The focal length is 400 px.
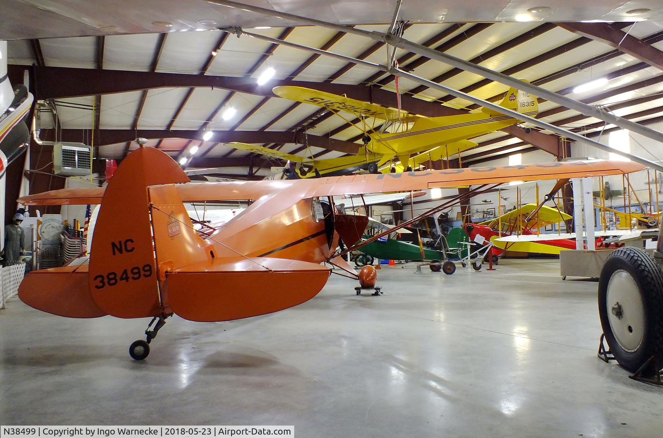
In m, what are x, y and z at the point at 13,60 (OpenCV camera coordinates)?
(-8.06, -4.01, 10.03)

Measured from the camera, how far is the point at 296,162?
55.3 ft

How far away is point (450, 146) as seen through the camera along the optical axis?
1466 centimetres

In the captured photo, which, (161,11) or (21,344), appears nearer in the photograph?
(161,11)

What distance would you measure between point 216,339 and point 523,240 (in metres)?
8.62

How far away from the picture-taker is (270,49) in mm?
11516

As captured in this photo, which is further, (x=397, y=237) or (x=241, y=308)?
(x=397, y=237)

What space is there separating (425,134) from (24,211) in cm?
1128

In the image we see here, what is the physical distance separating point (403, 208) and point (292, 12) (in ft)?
87.2

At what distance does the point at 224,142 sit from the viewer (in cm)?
1903

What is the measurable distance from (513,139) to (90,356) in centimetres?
2289

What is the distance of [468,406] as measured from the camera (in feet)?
8.35

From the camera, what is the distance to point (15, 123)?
448 cm

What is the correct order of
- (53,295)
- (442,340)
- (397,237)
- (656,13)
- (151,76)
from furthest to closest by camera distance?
(397,237)
(151,76)
(442,340)
(53,295)
(656,13)

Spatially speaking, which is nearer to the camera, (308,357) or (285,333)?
(308,357)

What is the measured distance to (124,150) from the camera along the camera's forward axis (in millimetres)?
21875

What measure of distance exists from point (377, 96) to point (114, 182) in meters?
13.6

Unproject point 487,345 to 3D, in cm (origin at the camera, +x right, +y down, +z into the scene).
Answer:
(158, 128, 400)

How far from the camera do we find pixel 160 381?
3137 millimetres

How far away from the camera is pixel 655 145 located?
57.7 ft

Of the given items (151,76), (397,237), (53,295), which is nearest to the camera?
(53,295)

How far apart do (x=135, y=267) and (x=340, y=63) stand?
37.8 ft

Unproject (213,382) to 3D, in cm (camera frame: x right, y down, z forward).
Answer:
(-93, 128, 310)
